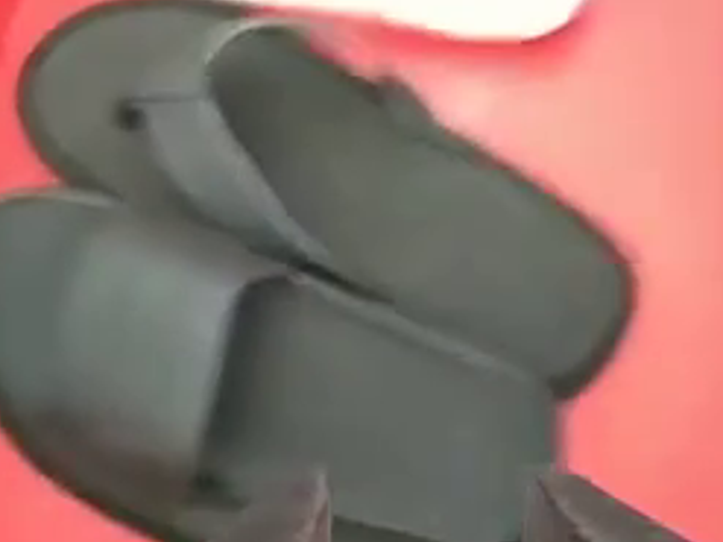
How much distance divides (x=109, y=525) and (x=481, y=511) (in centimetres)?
16.5

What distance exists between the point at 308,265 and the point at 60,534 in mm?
162

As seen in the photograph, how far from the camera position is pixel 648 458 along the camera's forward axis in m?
0.396

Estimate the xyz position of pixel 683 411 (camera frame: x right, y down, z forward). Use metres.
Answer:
(0.136, 0.060, 0.400)

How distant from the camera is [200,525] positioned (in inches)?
14.76

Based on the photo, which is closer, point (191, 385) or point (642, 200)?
point (191, 385)

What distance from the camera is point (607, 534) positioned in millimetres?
84

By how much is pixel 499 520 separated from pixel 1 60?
31.5 cm

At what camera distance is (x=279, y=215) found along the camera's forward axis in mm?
377

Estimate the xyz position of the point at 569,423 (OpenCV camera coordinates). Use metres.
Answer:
(0.088, 0.065, 0.402)

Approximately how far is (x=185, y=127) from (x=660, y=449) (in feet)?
0.776

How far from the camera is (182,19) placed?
43.2cm

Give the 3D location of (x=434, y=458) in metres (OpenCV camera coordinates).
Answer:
(0.027, 0.070, 0.348)

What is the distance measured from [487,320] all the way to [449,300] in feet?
0.059

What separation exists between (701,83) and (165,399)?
0.275 m

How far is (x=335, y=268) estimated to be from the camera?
1.274 feet

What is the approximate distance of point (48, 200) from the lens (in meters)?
0.364

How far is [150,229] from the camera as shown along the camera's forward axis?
1.126 ft

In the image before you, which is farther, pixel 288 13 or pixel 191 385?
pixel 288 13

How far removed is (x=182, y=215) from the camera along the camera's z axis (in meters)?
0.415
